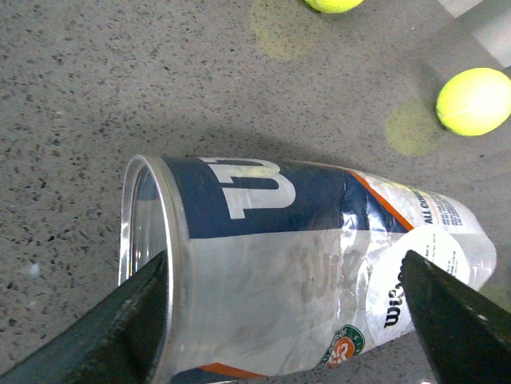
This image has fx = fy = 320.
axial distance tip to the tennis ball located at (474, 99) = 236 mm
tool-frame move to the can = right 1 mm / up 3 mm / forward 2 mm
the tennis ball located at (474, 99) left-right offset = right 206 mm
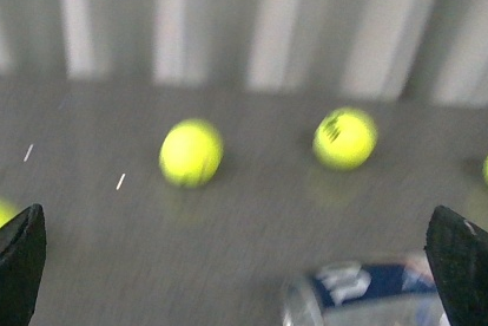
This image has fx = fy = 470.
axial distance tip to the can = 122 mm
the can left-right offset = right 108 mm
